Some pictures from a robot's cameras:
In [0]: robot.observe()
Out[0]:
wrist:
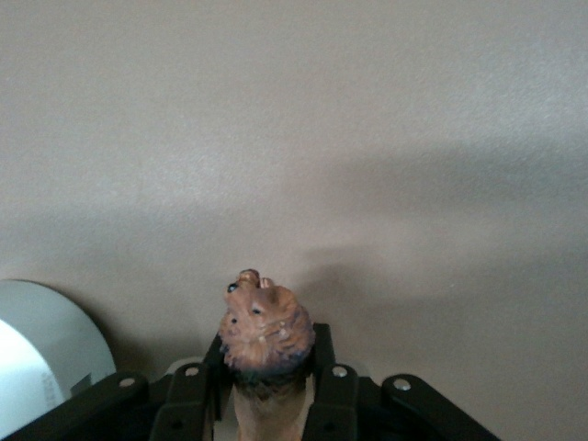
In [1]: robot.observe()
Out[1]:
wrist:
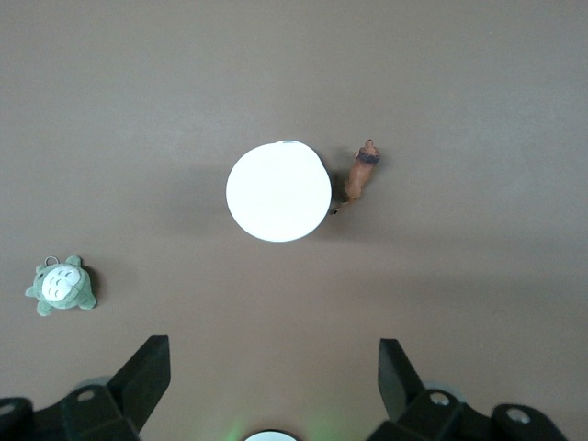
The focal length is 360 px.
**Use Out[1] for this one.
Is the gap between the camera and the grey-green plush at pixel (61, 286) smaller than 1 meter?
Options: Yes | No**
Yes

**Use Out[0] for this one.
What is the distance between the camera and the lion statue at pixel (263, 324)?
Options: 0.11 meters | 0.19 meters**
0.11 meters

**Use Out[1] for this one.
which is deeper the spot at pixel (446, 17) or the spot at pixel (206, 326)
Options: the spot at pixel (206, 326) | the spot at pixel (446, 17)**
the spot at pixel (206, 326)

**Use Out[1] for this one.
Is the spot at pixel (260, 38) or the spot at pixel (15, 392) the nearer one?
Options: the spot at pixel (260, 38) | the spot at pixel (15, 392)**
the spot at pixel (260, 38)

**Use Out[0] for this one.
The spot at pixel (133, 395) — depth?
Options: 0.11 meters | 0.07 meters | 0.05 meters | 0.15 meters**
0.11 meters

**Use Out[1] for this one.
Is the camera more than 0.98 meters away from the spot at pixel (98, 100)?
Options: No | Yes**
No

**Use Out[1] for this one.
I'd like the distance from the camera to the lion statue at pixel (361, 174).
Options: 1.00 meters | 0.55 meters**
0.55 meters

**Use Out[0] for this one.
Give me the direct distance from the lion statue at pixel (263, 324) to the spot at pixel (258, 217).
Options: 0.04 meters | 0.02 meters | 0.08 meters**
0.08 meters

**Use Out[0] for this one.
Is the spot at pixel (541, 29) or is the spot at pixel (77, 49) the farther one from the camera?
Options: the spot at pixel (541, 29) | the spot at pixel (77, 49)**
the spot at pixel (77, 49)

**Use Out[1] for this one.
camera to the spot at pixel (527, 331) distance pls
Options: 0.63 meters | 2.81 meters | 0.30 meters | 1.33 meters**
0.63 meters

